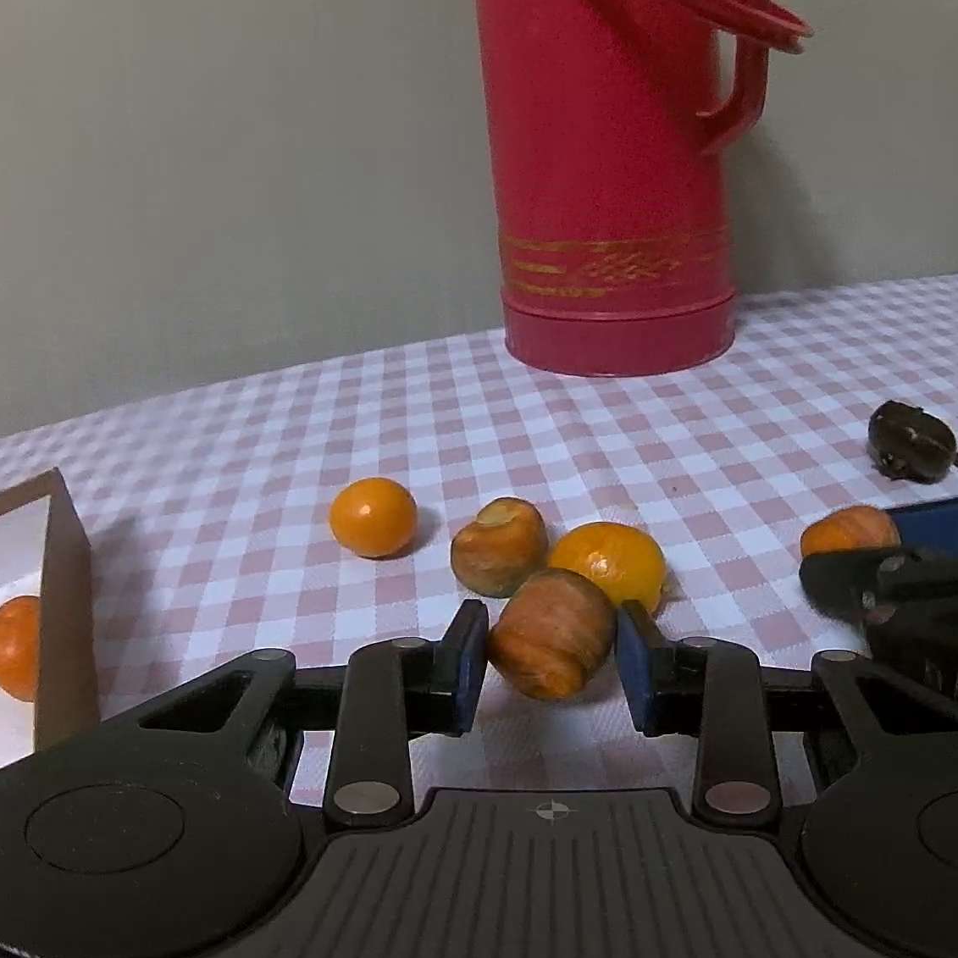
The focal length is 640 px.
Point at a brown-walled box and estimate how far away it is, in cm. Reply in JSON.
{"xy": [67, 598], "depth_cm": 18.0}
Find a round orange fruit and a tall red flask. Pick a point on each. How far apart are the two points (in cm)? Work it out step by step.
Round orange fruit: at (373, 517), depth ≈ 22.6 cm
Tall red flask: at (609, 132), depth ≈ 29.9 cm
Gap in the image plane ≈ 21.5 cm
Depth gap = 29.9 − 22.6 = 7.3 cm
Straight-line distance = √(gap in the image plane² + depth gap²) = √(21.5² + 7.3²) = 22.7 cm
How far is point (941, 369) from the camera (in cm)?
34.5
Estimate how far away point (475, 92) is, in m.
0.403
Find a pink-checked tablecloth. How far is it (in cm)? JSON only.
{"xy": [808, 352], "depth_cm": 37.9}
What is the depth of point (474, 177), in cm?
43.4
